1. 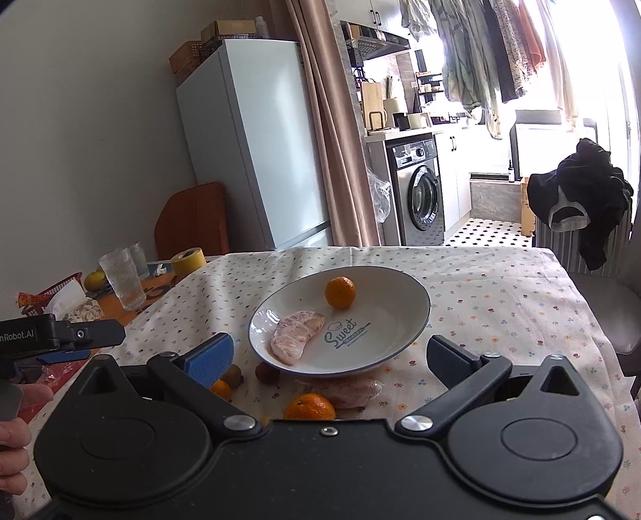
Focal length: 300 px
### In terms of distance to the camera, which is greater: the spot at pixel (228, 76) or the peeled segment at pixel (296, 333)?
The spot at pixel (228, 76)

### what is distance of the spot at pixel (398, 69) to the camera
~241.2cm

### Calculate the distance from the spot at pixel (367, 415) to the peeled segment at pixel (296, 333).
~12.8cm

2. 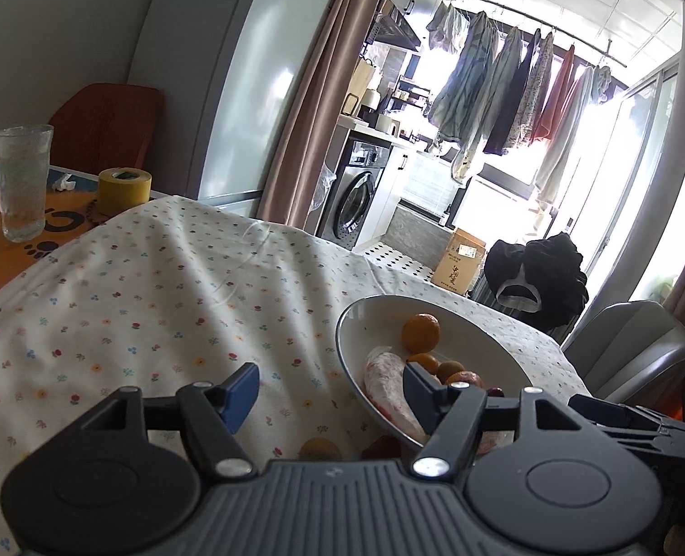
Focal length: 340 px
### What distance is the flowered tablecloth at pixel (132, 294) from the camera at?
~25.6cm

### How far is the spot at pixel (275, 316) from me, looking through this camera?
~30.3cm

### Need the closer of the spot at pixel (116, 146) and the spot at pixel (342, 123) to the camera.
The spot at pixel (116, 146)

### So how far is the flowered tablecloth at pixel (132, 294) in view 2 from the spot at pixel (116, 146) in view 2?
~78.9cm

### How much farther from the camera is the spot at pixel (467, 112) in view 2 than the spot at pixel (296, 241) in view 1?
56.6cm

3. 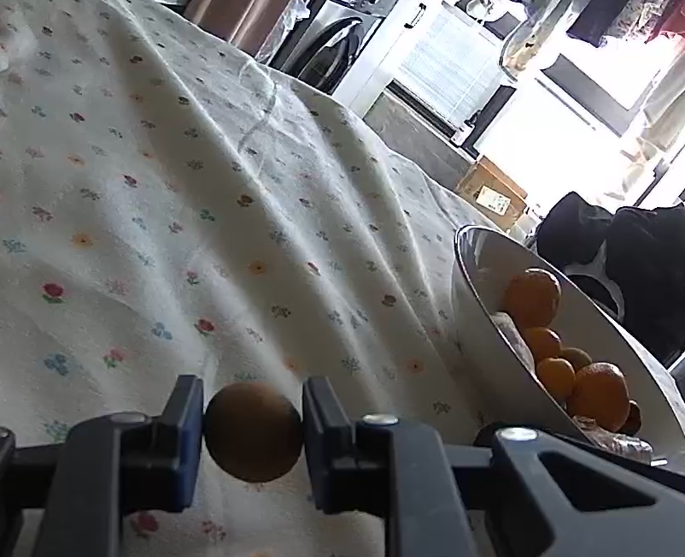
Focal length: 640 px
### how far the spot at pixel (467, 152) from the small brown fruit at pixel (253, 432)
~277.6cm

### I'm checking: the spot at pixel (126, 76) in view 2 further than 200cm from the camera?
No

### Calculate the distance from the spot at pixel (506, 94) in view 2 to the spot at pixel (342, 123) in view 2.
~108.7cm

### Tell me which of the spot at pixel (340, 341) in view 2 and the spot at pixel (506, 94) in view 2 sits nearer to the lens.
The spot at pixel (340, 341) in view 2

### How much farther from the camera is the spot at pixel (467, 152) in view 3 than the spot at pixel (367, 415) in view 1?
254.8cm

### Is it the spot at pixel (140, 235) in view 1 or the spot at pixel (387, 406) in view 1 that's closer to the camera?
The spot at pixel (387, 406) in view 1

